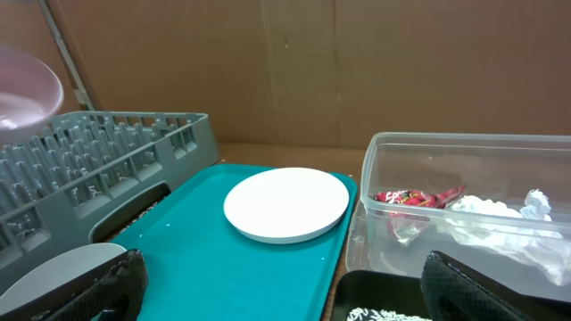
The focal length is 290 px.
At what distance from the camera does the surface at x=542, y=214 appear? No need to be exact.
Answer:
0.27 m
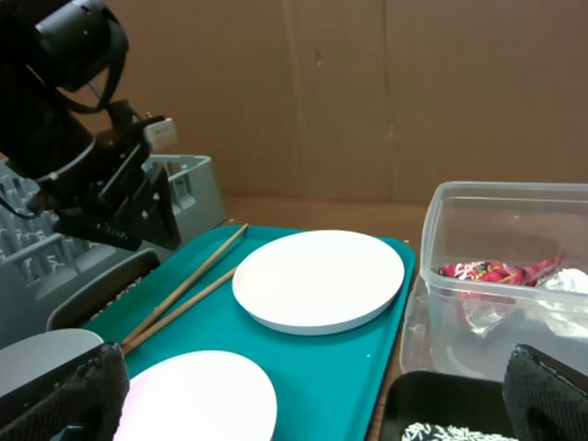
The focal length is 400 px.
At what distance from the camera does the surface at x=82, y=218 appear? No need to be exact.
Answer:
0.33 m
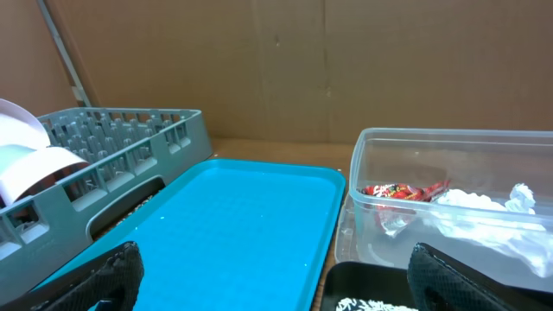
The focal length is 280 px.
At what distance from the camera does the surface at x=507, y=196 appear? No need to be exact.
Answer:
0.38 m
